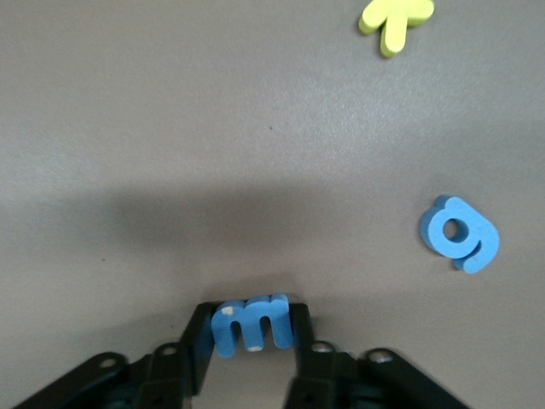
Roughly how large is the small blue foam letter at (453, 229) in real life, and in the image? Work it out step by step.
True span ≈ 3.4 cm
Edge pixels: (430, 210), (491, 260)
Apparent span = √((491 - 430)² + (260 - 210)²) = 79 px
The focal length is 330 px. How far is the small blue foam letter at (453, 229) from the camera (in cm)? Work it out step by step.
Depth = focal length × true span / apparent span = 330 × 3.4 / 79 = 14.2 cm
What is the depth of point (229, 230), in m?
0.149
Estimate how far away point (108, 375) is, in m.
0.104
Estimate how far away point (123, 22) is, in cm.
14.0
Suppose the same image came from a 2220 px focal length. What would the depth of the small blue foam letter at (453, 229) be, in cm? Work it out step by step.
Depth = focal length × true span / apparent span = 2220 × 3.4 / 79 = 95.5 cm
